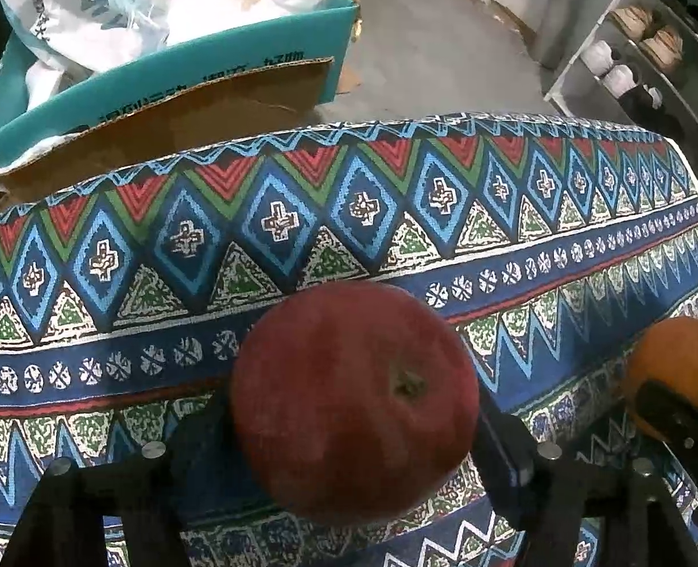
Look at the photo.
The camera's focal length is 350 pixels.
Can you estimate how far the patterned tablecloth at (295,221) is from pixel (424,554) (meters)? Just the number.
0.148
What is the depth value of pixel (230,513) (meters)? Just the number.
0.104
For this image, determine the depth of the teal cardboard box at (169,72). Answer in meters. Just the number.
0.210
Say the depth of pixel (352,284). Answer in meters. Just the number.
0.094
